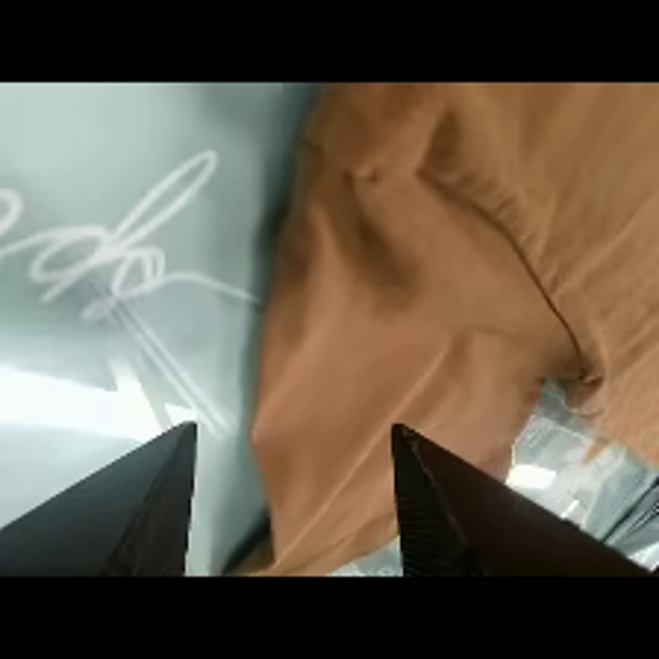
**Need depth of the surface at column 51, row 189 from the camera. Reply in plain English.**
Its depth is about 5.7 inches.

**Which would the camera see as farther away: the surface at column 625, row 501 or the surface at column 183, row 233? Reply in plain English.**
My answer is the surface at column 625, row 501.

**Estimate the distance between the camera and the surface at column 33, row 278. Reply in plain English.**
It's about 6.0 inches away.

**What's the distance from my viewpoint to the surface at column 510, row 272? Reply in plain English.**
Its depth is about 11.0 inches.

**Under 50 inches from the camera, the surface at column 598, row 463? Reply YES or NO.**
YES

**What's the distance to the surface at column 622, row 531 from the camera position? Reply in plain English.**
Depth: 29.4 inches.

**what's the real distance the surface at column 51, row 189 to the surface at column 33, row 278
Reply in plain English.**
That's roughly 0.8 inches.

